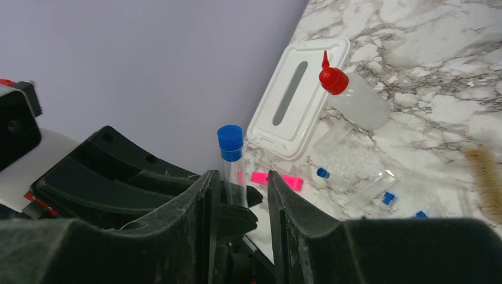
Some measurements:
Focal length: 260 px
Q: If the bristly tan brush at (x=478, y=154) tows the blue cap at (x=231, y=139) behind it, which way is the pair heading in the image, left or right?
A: right
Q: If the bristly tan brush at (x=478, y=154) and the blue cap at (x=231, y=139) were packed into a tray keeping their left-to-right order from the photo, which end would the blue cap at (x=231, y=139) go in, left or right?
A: left
